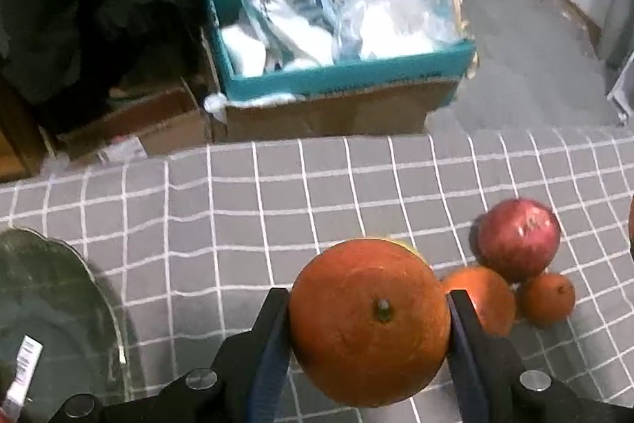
(1) Grasp planning: width of the orange?
a) 0.02 metres
b) 0.12 metres
c) 0.07 metres
d) 0.04 metres
Solution: d) 0.04 metres
(2) Can you measure the tabletop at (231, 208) to the orange at (370, 323)?
a) 0.26 metres
b) 0.07 metres
c) 0.14 metres
d) 0.49 metres
Solution: a) 0.26 metres
(3) Given the tabletop and the orange, return the one farther from the camera.
a) the tabletop
b) the orange
Solution: a) the tabletop
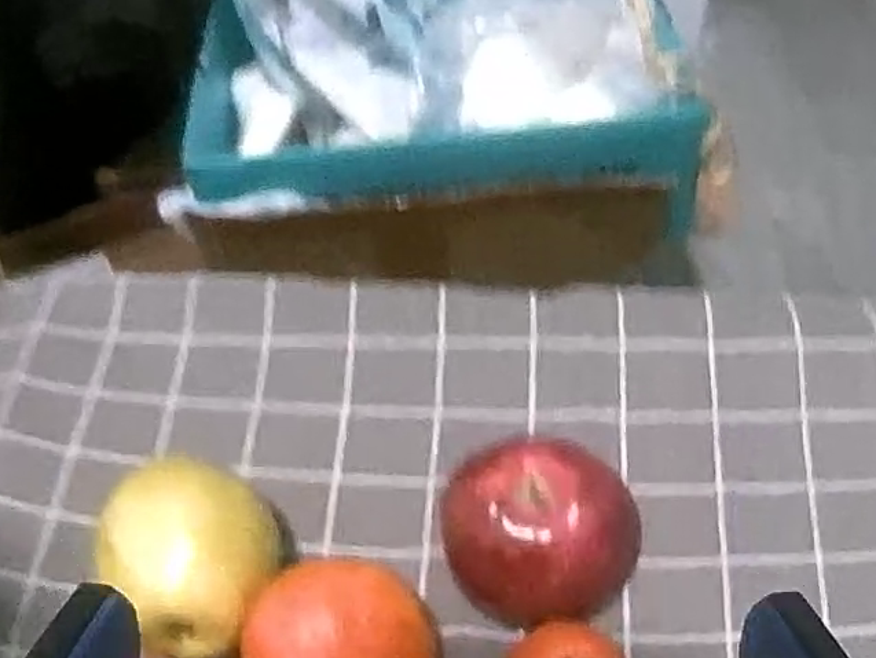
(4) Grasp planning: width of the big red apple?
a) 0.07 metres
b) 0.05 metres
c) 0.02 metres
d) 0.03 metres
Solution: a) 0.07 metres
(5) Can you measure the big red apple at (541, 530) to the large yellow pear at (187, 538)?
a) 0.12 metres
b) 0.07 metres
Solution: a) 0.12 metres
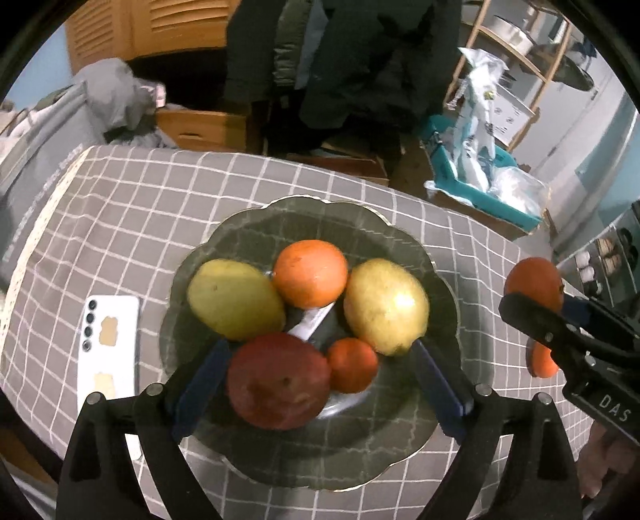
(6) Can you measure the small tangerine at (352, 364) to the round orange at (310, 274)?
a) 0.16 metres
b) 0.33 metres
c) 0.07 metres
d) 0.69 metres
Solution: c) 0.07 metres
